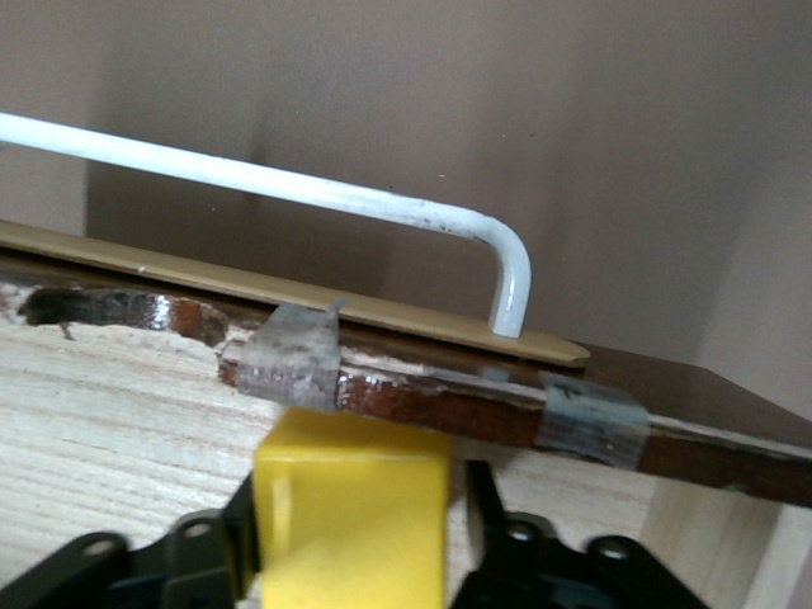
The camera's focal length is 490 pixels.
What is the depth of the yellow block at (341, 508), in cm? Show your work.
Real size ≈ 4.9 cm
Edge pixels: (256, 508), (445, 508)
Apparent size = 445 - 256 = 189 px
Distance = focal length · real size / apparent size = 490 · 4.9 / 189 = 12.7 cm
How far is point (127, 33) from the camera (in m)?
0.26
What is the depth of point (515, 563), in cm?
10.1
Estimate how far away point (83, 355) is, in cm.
17.3
